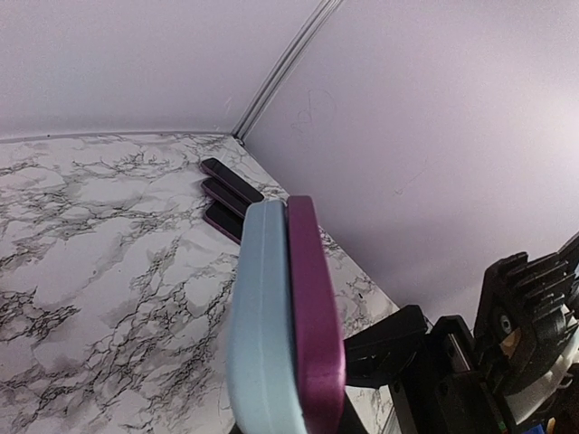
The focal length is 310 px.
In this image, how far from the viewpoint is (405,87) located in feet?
2.097

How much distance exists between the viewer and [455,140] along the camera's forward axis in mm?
609

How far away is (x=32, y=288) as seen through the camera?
24.3 cm

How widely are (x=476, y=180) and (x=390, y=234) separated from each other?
0.248 meters

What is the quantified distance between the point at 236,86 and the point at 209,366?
0.652 metres

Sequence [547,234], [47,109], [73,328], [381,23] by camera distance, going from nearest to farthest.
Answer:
[73,328]
[47,109]
[547,234]
[381,23]

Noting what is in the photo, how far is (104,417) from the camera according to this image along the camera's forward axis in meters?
0.210

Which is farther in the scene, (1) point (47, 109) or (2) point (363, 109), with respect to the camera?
(2) point (363, 109)

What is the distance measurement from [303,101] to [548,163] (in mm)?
632

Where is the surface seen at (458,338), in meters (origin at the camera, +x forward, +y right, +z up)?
(0.147, 0.091, -0.065)

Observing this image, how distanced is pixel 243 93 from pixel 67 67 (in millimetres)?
474

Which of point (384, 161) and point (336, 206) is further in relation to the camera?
point (336, 206)

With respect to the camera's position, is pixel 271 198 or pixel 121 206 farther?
pixel 271 198

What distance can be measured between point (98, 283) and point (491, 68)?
82.5 centimetres

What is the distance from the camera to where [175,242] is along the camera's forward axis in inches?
16.91

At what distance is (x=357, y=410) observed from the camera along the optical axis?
38.8cm

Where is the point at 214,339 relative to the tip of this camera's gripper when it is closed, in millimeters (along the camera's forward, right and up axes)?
(262, -101, -92)

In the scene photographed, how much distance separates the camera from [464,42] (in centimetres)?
54.4

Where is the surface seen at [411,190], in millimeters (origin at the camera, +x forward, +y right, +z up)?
(684, 274, 78)

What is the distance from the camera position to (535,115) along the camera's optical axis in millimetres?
502

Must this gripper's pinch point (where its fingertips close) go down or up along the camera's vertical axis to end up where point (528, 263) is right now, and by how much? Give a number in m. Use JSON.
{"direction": "up", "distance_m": 0.039}

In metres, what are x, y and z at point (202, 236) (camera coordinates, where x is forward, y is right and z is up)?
(0.474, -0.149, -0.021)

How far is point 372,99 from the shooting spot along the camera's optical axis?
0.685 meters

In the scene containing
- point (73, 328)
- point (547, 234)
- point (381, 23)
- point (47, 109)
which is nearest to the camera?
point (73, 328)

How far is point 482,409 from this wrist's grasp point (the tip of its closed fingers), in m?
0.095

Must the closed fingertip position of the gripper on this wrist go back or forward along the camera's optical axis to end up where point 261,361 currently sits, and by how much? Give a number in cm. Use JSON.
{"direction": "back", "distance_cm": 3.4}

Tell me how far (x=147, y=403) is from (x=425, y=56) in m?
0.811
